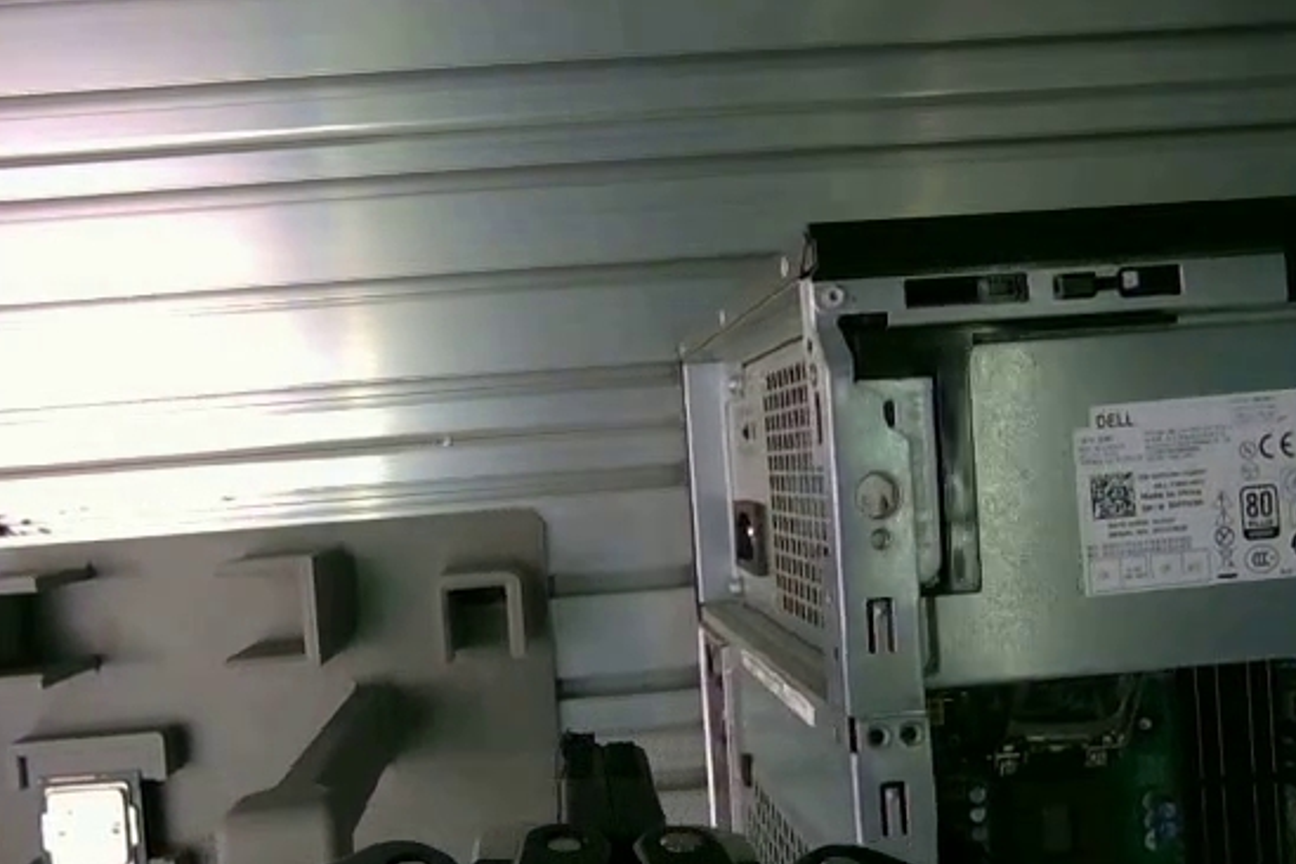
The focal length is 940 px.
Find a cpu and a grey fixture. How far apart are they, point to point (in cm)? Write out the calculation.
Cpu: at (90, 827), depth ≈ 33.9 cm
Grey fixture: at (404, 610), depth ≈ 35.6 cm
Difference across the image ≈ 13.7 cm
Depth difference = 35.6 - 33.9 = 1.7 cm
Distance = √(difference across the image² + depth difference²) = √(13.7² + 1.7²) = 13.8 cm
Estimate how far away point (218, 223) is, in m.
0.36
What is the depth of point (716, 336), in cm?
29.1
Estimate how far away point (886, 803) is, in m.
0.19
